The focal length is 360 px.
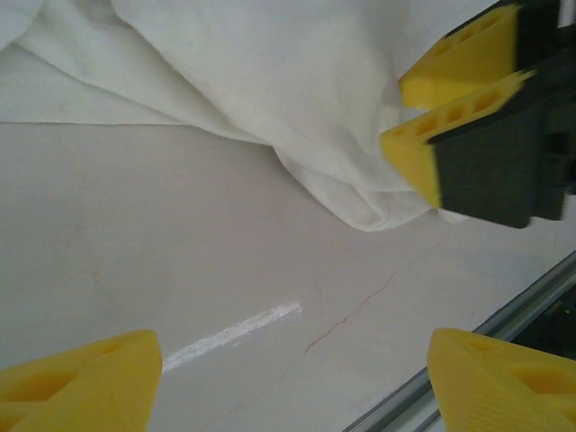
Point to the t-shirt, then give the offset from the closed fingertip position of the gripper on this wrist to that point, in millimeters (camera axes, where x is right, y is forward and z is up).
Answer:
(270, 72), offset (-9, 59, 97)

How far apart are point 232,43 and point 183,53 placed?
20mm

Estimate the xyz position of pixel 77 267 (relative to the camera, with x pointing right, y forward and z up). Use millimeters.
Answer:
(-88, 147, -22)

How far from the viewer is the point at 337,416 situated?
0.743ft

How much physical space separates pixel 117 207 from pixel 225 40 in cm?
8.5

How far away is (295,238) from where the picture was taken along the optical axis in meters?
0.209

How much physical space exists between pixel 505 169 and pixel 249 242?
0.123m

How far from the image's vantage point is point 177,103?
17.0 cm

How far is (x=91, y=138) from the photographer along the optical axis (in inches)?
5.93

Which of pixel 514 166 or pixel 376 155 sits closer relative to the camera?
pixel 514 166

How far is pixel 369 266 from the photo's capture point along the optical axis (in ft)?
0.800

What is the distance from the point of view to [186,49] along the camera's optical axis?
13.6 centimetres

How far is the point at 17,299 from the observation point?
5.35 inches

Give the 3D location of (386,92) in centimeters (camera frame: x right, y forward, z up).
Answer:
(5.2, 18.9, 6.6)

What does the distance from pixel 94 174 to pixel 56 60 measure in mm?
48

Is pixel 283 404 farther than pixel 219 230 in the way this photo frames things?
Yes

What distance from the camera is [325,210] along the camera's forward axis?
223 mm

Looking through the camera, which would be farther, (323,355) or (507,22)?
(323,355)
